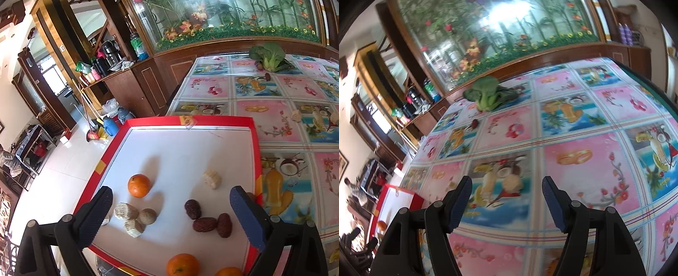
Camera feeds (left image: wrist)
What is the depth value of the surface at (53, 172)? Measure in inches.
76.2 inches or so.
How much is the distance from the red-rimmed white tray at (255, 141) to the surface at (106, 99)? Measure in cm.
Somewhere around 208.8 centimeters.
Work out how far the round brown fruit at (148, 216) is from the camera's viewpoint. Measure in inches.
I'd estimate 6.4 inches.
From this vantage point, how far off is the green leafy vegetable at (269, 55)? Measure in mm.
330 millimeters or so.
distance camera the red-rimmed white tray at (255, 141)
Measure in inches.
7.5 inches from the camera.
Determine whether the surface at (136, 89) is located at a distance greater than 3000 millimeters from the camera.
No.
